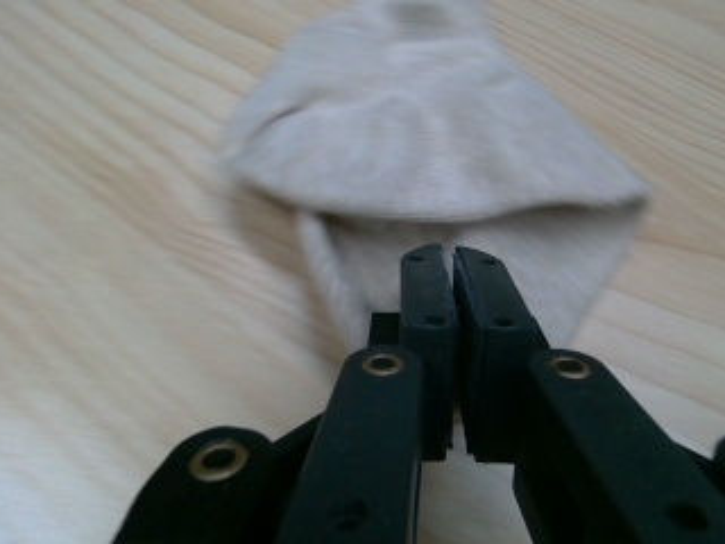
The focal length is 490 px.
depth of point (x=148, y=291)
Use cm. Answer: ~11.3cm
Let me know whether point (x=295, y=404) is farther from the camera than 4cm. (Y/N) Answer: Y
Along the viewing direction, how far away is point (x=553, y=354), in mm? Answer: ~71mm
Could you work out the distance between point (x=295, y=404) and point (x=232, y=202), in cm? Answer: ~5.2cm
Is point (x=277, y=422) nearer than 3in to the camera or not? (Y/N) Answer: N
